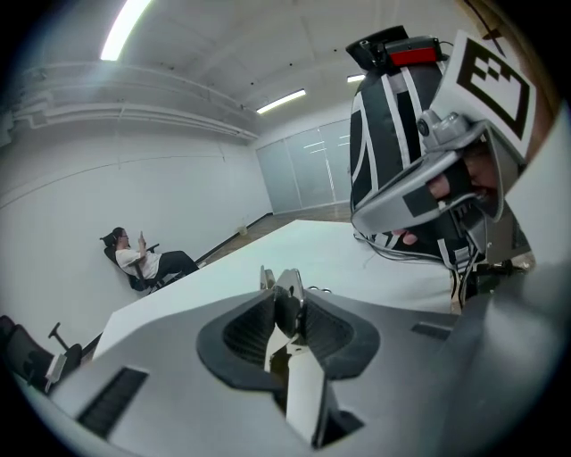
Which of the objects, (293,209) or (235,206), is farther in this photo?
(293,209)

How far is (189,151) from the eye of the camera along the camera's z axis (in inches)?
90.07

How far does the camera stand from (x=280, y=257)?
0.404 metres

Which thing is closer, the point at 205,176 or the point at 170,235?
the point at 170,235

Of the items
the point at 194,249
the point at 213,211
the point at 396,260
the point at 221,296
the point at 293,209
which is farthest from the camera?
the point at 293,209

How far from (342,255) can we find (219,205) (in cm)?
317.2

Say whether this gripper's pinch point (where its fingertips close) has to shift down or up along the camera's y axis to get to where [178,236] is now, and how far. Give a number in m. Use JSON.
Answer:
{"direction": "down", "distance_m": 0.138}

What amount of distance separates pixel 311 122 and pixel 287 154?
121.1 cm

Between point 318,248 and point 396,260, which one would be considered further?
point 318,248

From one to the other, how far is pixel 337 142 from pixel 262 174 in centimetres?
262.7

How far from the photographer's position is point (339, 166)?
352.2cm

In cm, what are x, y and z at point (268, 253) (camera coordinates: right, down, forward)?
(-5.4, 9.2, 45.3)

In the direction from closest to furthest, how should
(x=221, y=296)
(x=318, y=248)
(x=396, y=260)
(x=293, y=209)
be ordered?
1. (x=396, y=260)
2. (x=221, y=296)
3. (x=318, y=248)
4. (x=293, y=209)

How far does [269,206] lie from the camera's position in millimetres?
4958

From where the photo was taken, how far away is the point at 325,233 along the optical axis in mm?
477

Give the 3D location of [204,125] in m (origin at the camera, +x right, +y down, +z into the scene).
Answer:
(-1.718, -2.174, 2.242)

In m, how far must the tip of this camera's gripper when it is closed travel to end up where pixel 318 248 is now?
0.294

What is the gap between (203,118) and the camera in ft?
6.732

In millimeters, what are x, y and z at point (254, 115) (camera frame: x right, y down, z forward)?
(-979, -3631, 3627)

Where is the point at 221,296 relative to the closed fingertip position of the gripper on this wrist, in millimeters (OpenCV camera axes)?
(-160, 117, 176)

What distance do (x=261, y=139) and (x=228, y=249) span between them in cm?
367.3

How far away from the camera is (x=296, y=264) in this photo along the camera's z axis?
34.5 cm

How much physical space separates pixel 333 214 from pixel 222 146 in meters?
3.433

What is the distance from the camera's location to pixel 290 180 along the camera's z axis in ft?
13.892

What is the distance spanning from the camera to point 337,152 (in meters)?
3.390

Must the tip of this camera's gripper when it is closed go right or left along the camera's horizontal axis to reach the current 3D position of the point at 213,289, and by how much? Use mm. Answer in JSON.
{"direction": "left", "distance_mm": 199}

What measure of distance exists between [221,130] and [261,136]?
161.8 cm
